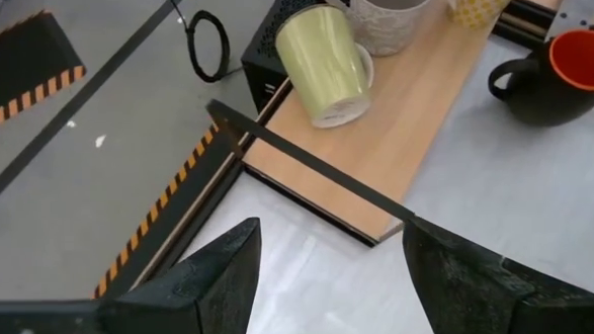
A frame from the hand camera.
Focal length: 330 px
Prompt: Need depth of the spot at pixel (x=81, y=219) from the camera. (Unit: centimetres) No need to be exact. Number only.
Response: 132

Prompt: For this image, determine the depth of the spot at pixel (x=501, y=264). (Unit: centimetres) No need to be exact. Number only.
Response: 7

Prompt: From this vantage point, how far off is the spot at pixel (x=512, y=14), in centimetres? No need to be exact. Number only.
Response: 53

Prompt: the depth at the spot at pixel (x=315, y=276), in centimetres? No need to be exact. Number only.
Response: 41

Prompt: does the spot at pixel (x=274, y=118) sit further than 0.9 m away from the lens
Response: No

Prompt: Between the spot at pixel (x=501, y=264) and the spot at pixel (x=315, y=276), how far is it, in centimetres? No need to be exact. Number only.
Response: 36

